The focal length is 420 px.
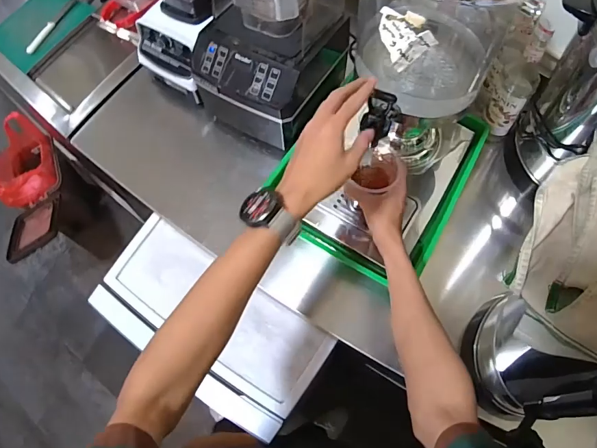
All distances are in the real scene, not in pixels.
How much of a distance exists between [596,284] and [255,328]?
0.57 meters

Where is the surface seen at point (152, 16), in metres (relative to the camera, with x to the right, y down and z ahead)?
(-0.310, -0.421, 0.756)

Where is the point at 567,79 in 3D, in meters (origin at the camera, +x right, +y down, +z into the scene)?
(0.451, -0.237, 0.571)

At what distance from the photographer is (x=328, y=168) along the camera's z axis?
1.403ft

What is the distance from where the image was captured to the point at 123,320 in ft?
2.43

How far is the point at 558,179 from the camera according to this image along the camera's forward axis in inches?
13.38

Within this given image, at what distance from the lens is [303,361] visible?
705 millimetres

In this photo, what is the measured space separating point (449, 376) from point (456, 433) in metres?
0.07

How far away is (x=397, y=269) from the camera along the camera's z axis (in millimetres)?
551

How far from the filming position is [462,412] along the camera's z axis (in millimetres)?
392

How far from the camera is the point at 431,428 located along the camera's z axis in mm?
400

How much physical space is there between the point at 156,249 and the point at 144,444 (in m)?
0.54

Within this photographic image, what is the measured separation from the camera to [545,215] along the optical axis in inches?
12.59

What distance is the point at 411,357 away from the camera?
1.548 ft

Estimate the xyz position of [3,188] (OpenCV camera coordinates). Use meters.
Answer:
(-1.012, -0.094, 1.174)

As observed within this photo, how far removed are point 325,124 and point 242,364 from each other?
0.47 metres
